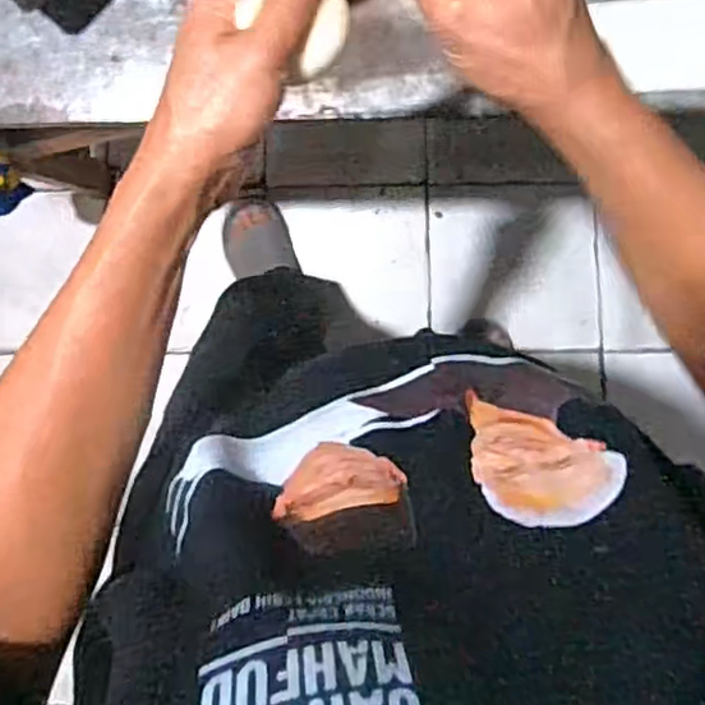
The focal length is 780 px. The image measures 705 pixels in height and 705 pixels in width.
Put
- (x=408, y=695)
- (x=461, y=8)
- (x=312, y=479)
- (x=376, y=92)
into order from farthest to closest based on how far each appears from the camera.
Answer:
1. (x=376, y=92)
2. (x=312, y=479)
3. (x=461, y=8)
4. (x=408, y=695)

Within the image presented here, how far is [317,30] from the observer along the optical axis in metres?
0.359

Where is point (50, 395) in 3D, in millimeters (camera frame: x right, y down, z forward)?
(-135, 16, 360)

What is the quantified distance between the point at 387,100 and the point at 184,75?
1.171ft

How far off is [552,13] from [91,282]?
237 millimetres

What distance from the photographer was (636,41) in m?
0.680

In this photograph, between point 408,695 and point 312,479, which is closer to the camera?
point 408,695

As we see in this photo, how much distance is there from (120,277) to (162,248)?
0.023 m

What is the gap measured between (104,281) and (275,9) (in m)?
0.149

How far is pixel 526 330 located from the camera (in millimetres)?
1338

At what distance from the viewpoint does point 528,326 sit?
1.329m

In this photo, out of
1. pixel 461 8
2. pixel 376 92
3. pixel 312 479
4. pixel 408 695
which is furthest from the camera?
pixel 376 92

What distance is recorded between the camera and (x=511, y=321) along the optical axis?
4.462 feet

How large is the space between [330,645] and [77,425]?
0.175m

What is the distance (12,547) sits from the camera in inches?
13.98

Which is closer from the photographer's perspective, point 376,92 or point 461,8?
point 461,8

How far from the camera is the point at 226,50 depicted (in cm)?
34.6

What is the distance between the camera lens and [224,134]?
0.350 meters

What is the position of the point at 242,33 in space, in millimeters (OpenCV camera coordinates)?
(-52, -151, 345)

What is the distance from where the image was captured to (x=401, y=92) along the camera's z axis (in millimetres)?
673

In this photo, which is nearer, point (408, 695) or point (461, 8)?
point (408, 695)

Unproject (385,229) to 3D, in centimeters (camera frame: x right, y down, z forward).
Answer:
(5.9, -22.9, 139.2)

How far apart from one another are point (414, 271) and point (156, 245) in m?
1.065
